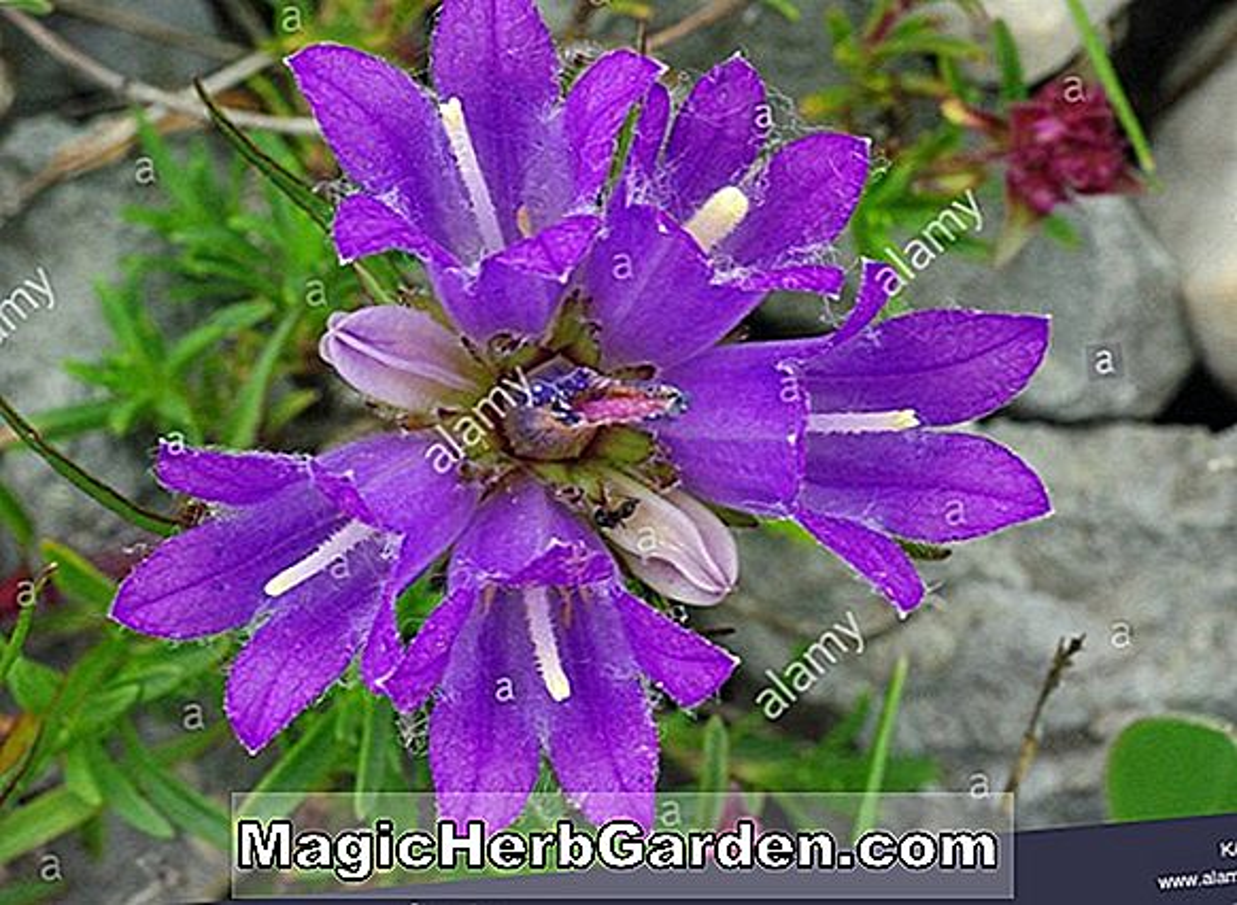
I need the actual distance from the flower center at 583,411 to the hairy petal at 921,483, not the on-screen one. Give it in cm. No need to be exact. approx 4 cm
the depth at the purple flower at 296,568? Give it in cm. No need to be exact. Somewhere near 25 cm.
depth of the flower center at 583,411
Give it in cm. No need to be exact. Depth: 25 cm.
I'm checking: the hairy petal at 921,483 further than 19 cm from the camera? yes
